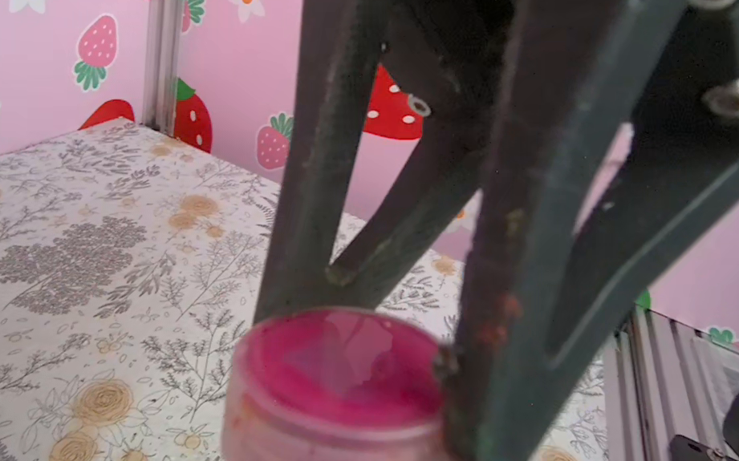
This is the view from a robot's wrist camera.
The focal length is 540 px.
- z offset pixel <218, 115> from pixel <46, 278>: 31.5 cm.
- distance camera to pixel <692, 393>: 59.0 cm.
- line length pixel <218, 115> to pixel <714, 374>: 72.7 cm.
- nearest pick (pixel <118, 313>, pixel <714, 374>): Pixel <118, 313>.
